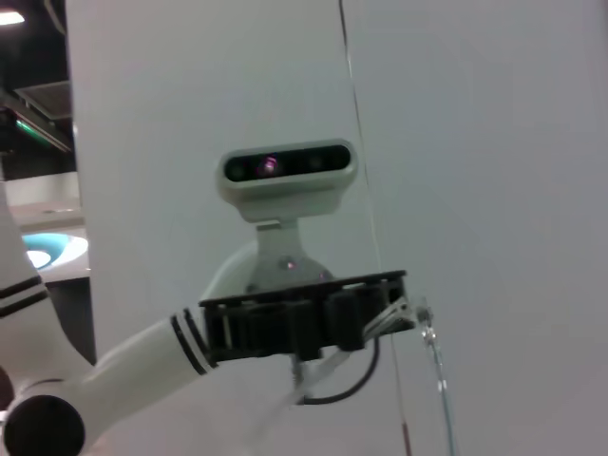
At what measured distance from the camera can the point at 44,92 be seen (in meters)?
3.98

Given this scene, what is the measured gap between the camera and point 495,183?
76.4 centimetres

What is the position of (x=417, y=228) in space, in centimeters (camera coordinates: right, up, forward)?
(14.2, 0.1, 76.2)

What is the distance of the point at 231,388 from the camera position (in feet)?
2.46

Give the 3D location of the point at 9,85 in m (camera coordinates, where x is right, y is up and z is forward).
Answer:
(-2.007, 0.957, 3.869)

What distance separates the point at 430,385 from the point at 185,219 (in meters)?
0.39

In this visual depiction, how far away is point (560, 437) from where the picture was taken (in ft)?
2.46

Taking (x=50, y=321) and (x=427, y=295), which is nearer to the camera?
(x=50, y=321)

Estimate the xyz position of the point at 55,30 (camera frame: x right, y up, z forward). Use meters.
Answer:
(-1.581, 1.234, 3.606)

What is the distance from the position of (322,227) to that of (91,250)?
29.8 centimetres

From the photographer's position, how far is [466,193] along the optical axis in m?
0.76

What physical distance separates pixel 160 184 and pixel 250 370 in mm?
270

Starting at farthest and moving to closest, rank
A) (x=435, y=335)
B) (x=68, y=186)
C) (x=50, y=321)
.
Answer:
1. (x=68, y=186)
2. (x=435, y=335)
3. (x=50, y=321)

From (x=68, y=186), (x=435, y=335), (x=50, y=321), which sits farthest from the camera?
(x=68, y=186)

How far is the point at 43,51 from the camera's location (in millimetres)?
3731

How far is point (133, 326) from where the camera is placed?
73.0 centimetres

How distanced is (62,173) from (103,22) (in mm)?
3975

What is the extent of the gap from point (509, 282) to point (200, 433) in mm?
445

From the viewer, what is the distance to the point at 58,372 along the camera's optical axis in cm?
41.9

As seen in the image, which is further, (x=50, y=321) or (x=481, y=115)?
(x=481, y=115)

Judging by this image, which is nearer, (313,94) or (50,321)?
(50,321)

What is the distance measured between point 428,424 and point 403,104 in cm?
42.3

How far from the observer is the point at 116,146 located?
75.7cm
